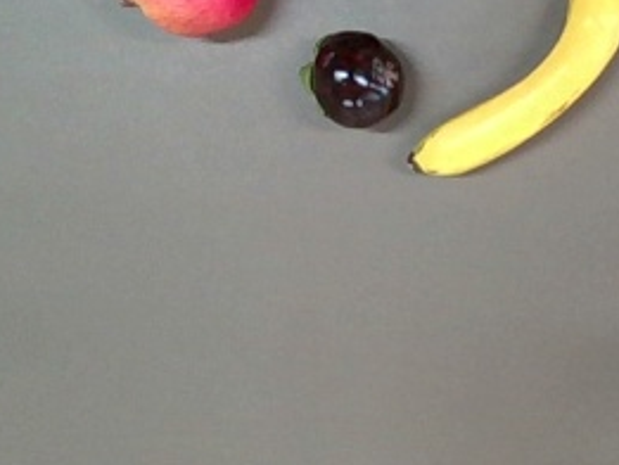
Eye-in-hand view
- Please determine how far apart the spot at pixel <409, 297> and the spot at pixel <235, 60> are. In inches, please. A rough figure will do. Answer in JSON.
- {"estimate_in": 8}
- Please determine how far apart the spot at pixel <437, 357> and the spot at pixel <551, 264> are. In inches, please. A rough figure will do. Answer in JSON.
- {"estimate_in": 4}
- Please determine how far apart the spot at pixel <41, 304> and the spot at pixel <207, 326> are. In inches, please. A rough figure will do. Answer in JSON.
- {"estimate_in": 5}
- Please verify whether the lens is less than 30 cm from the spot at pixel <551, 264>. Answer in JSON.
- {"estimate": false}
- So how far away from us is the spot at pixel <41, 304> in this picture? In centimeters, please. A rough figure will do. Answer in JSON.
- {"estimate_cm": 70}
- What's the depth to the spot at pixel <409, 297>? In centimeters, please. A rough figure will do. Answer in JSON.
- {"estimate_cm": 64}
